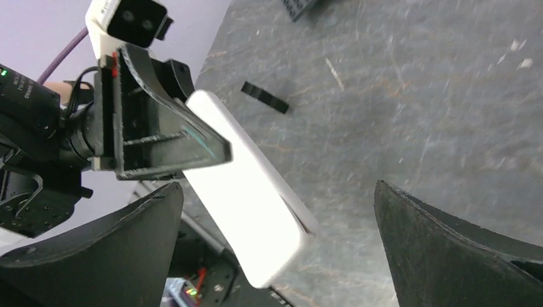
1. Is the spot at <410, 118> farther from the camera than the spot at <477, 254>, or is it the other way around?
spot at <410, 118>
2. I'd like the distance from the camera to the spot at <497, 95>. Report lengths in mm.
328
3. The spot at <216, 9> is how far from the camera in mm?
768
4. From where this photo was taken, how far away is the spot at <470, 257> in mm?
72
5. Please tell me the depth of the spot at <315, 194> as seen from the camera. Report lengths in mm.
444
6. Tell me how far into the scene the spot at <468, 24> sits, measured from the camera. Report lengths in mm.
368
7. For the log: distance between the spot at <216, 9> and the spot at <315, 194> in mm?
543
